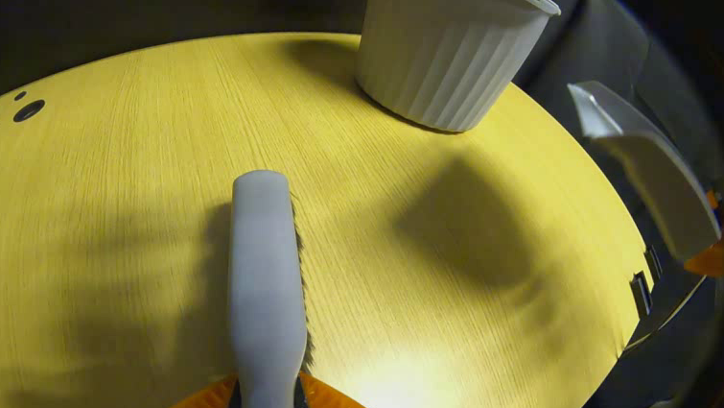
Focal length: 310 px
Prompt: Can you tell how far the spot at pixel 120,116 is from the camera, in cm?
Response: Around 21.4 centimeters

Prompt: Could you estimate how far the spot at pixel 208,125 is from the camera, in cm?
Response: Around 23.4 centimeters

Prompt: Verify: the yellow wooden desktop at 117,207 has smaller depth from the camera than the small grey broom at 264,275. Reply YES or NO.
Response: NO

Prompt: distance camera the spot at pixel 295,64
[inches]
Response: Around 13.2 inches

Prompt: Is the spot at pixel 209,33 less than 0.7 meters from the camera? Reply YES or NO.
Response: YES

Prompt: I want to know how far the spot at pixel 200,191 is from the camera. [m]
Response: Around 0.192 meters

